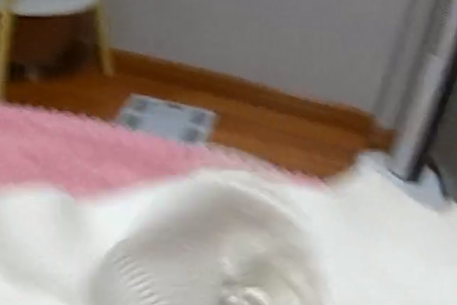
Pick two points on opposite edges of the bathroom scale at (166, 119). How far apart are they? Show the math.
Physical span ≈ 28.3 cm
Edge pixels: (120, 108), (213, 130)
Span in pixels = √((213 − 120)² + (130 − 108)²) = 96 px
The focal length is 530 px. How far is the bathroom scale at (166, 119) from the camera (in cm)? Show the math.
Distance = focal length × physical span ÷ span in pixels = 530 × 28.3 ÷ 96 = 156.2 cm
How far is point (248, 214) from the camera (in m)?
0.173
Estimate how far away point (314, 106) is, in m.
1.710
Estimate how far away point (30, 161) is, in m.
0.349
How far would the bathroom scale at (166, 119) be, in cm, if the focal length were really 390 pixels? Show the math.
Distance = focal length × physical span ÷ span in pixels = 390 × 28.3 ÷ 96 = 115.0 cm
